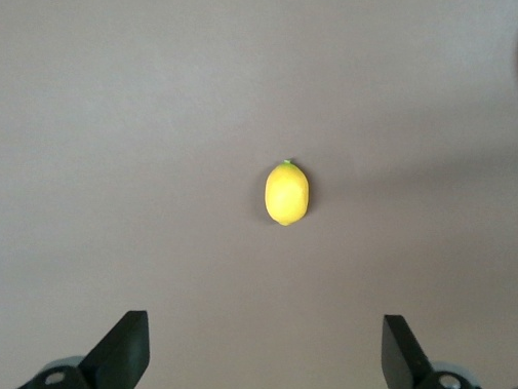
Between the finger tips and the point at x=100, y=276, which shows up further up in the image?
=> The point at x=100, y=276
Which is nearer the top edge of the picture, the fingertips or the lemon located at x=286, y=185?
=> The lemon located at x=286, y=185
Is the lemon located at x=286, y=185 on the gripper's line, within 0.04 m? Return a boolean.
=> True
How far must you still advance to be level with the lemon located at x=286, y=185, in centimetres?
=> 38.1
